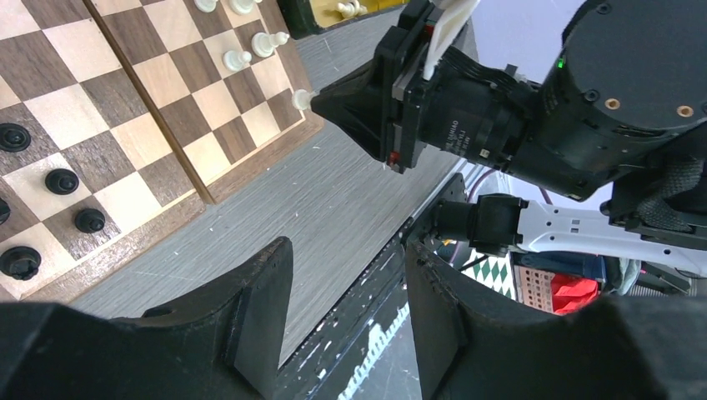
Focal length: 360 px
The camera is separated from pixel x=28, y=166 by 0.203 m.
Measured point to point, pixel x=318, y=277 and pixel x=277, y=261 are 0.308 m apart.
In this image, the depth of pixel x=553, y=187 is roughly 0.209 m.
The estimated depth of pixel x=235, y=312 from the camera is 0.077 m.
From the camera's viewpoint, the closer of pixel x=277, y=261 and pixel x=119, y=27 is pixel x=277, y=261.
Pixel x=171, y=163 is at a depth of 0.260 m.
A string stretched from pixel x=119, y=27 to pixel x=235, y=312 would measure 0.239 m.
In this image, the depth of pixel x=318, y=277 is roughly 0.417 m.
